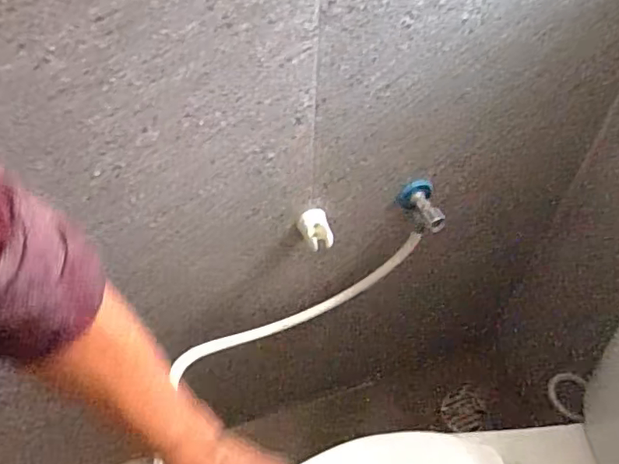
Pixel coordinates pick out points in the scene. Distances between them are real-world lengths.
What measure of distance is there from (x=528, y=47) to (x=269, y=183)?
30.2cm

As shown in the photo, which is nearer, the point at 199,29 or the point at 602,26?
the point at 199,29

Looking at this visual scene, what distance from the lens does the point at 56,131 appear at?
0.47 meters

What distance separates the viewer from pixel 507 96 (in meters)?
0.62

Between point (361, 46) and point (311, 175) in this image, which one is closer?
point (361, 46)

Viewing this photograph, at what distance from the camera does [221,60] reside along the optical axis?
18.48 inches

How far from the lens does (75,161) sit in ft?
1.64

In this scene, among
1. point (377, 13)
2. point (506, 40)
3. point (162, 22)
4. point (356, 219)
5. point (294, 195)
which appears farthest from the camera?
point (356, 219)

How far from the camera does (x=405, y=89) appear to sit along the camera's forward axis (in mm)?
560

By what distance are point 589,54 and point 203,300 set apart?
1.739ft

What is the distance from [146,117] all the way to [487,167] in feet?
1.38

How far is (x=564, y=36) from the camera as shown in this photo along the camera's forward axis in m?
0.58

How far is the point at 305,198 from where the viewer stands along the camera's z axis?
63.5cm

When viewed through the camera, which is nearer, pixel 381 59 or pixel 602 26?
pixel 381 59

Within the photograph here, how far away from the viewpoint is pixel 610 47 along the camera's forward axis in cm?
60.6

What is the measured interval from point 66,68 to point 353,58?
241 mm

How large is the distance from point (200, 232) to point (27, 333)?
1.043 ft

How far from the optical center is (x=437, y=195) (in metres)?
0.70

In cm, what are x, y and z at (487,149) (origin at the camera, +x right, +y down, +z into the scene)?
(21.4, -9.9, 67.4)

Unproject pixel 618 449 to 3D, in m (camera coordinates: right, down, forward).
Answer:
(0.358, 0.252, 0.647)

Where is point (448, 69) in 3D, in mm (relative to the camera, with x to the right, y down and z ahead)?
(140, -163, 562)

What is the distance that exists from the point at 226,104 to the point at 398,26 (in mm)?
168

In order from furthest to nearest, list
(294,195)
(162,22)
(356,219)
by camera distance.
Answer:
1. (356,219)
2. (294,195)
3. (162,22)
